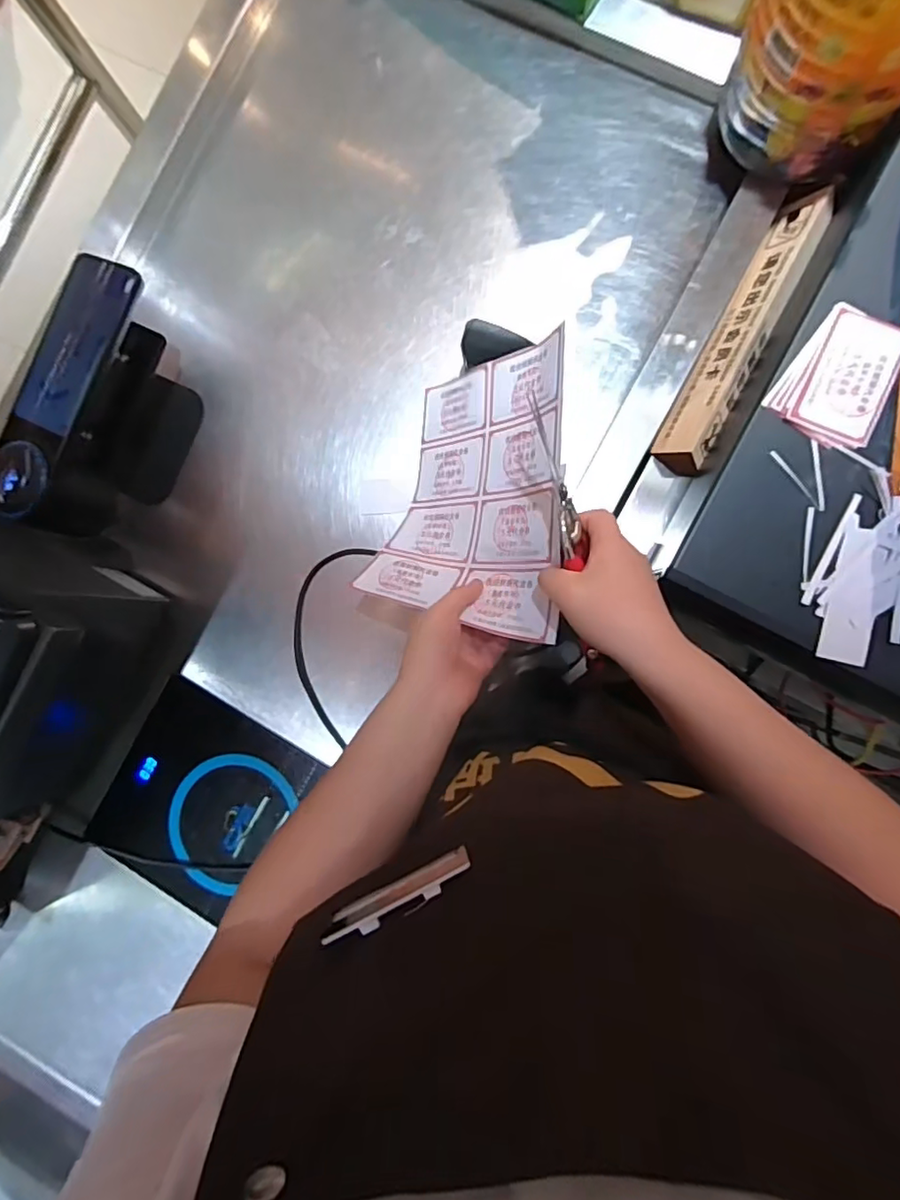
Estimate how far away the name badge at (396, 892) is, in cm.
25.5
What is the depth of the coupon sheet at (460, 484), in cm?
48.2
